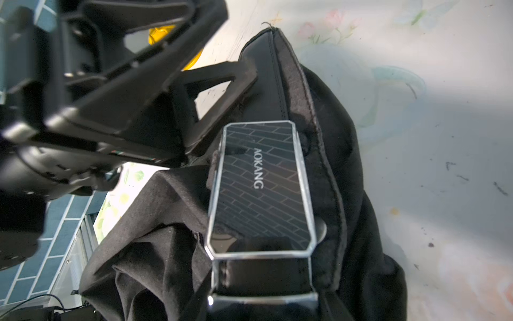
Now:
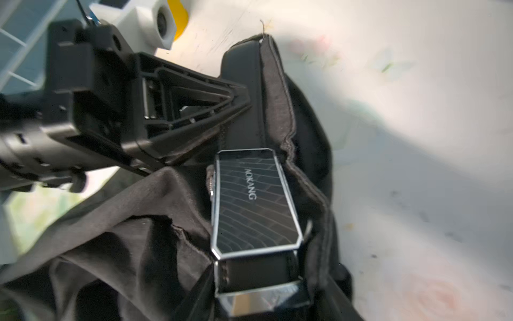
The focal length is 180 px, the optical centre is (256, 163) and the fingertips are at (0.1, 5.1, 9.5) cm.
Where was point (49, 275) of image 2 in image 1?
[115, 284]
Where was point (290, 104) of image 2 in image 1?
[303, 79]
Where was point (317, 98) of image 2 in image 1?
[336, 75]
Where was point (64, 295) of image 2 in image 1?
[126, 302]
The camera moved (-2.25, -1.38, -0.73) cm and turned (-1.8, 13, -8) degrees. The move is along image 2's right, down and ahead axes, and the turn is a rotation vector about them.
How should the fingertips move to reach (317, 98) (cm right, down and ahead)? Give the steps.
Same point in image 1: (336, 75)
Lens distortion: small, but non-square pixels can throw off triangulation
Depth by eye ≈ 23.8 cm
Right of the camera ≈ 8.1 cm
Down from the camera ≈ -8.1 cm
From the fingertips = (right, down, depth) − fingertips = (8.1, -8.1, 23.8) − (0.1, 5.1, 9.5) = (8.0, -13.2, 14.3) cm
Between the fingers? no
